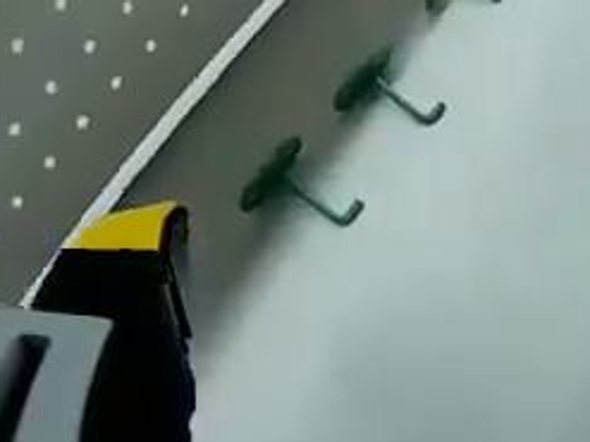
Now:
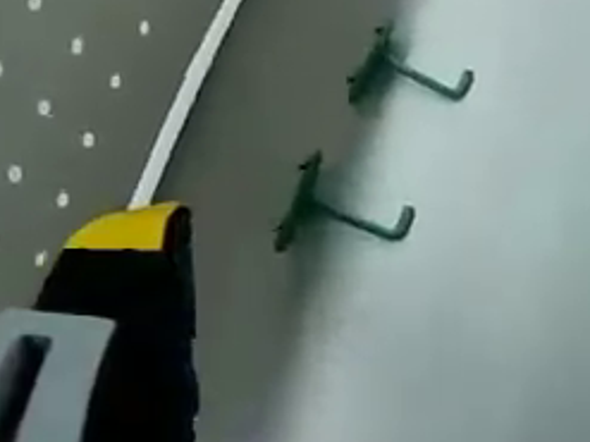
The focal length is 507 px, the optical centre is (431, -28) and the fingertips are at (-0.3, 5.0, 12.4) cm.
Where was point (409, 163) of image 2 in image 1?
[371, 167]
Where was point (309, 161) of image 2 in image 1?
[288, 144]
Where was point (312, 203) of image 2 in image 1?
[283, 178]
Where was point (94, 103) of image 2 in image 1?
[94, 95]
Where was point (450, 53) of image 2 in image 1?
[432, 87]
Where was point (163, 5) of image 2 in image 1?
[171, 33]
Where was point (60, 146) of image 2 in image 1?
[58, 124]
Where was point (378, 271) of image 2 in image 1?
[322, 245]
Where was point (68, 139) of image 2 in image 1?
[65, 118]
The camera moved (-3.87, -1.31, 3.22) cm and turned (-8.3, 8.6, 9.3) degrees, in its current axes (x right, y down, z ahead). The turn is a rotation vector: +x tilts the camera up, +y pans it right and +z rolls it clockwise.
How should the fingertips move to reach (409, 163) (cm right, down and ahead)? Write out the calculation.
In image 1: (371, 167)
Lens distortion: small
Corrected for the turn = (371, 167) rotated by (8.3, -8.6, -9.3) degrees = (323, 103)
Shift in x = 323 - 409 = -86 px
Pixels from centre = 323 - 431 = -108 px
Depth = (focal length * move right - pixels from centre * move ahead) / shift = (507 * (-3.87) - (-108) * 3.22) / (-86) = (-1962.09 - (-347.76)) / (-86) = -1614.33 / (-86) = 18.8 cm
Right of the camera: about -0.9 cm
Down from the camera: about 7.4 cm
From the fingertips = (right, down, depth) - fingertips = (-0.9, 7.4, 18.8) - (-0.3, 5.0, 12.4) = (-0.6, 2.4, 6.4) cm
Between the fingers? no
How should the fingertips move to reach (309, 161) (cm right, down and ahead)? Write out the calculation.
In image 1: (288, 144)
Lens distortion: significant, but it mostly cancels in the depth
Corrected for the turn = (288, 144) rotated by (8.3, -8.6, -9.3) degrees = (235, 99)
Shift in x = 235 - 309 = -74 px
Pixels from centre = 235 - 431 = -196 px
Depth = (focal length * move right - pixels from centre * move ahead) / shift = (507 * (-3.87) - (-196) * 3.22) / (-74) = (-1962.09 - (-631.12)) / (-74) = -1330.97 / (-74) = 18.0 cm
Right of the camera: about -4.7 cm
Down from the camera: about 7.2 cm
From the fingertips = (right, down, depth) - fingertips = (-4.7, 7.2, 18.0) - (-0.3, 5.0, 12.4) = (-4.4, 2.2, 5.6) cm
Between the fingers? no
